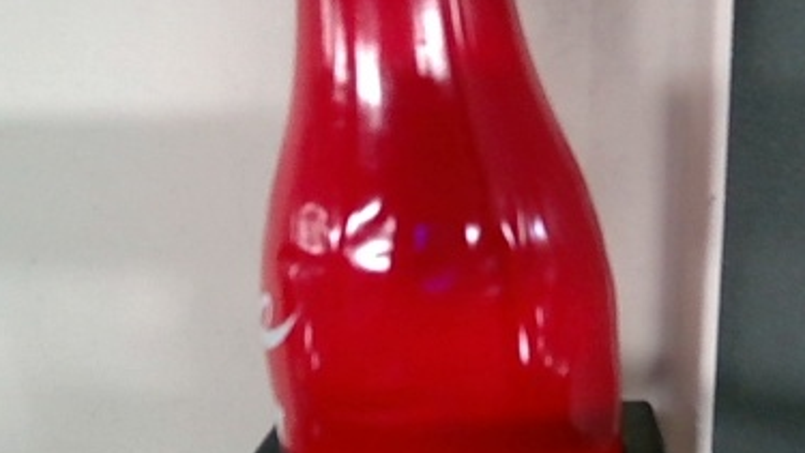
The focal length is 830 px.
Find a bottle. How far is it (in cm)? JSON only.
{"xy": [443, 310], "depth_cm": 10.8}
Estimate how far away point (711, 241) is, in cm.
17.0
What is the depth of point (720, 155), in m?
0.168
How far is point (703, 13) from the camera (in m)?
0.165
